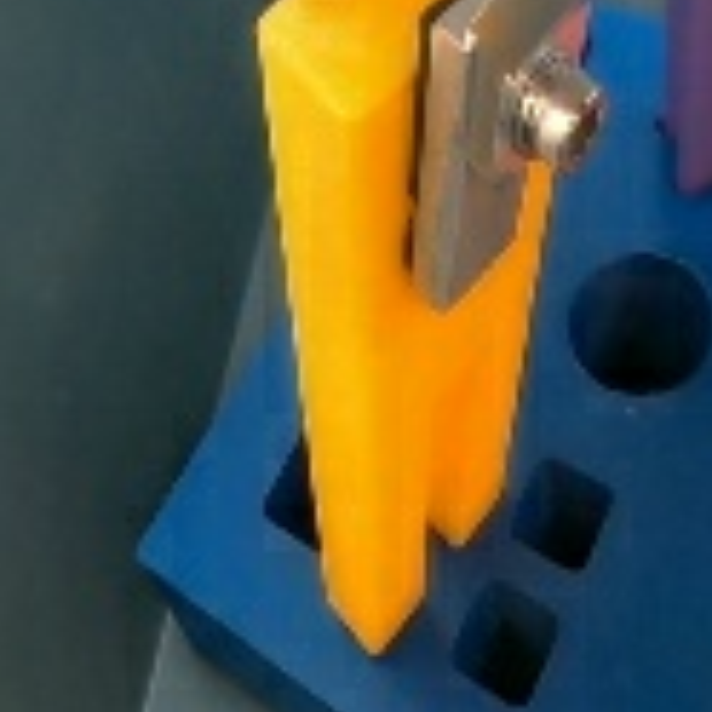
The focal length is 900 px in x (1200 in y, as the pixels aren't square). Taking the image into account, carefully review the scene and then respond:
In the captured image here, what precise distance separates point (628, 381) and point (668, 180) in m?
0.06

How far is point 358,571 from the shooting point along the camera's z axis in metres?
0.21

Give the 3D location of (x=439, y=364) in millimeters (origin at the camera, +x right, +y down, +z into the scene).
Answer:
(16, 1, 180)

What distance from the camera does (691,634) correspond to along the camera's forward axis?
0.739 ft

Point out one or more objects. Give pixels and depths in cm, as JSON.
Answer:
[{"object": "bar", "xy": [399, 353], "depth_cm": 16.4}]

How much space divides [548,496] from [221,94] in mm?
210

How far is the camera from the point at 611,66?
1.103 ft

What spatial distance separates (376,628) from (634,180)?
0.15 metres

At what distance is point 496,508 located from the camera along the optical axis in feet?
0.84

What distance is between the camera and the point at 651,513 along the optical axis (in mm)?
244

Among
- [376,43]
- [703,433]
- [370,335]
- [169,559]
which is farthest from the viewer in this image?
[169,559]

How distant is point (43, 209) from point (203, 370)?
0.09 meters

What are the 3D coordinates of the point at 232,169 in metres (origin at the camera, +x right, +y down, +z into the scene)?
(-0.055, -0.062, 0.398)

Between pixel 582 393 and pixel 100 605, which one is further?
pixel 100 605

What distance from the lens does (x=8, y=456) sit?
275 millimetres

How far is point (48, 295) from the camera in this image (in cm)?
29.7

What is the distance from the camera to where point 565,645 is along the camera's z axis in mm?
231

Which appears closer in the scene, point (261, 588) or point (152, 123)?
point (261, 588)
